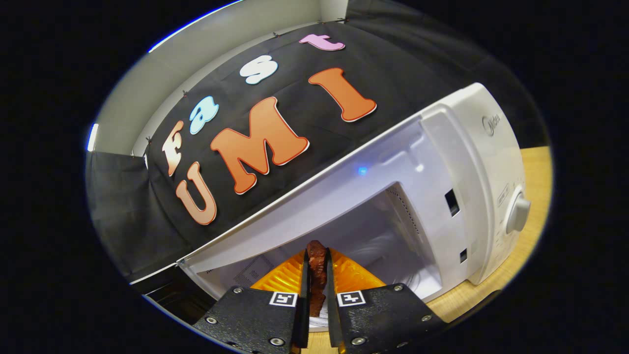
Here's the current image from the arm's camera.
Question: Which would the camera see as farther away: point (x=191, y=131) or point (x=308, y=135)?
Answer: point (x=191, y=131)

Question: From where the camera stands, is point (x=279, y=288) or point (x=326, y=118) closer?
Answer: point (x=279, y=288)

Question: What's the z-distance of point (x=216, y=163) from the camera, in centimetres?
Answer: 54.9 centimeters

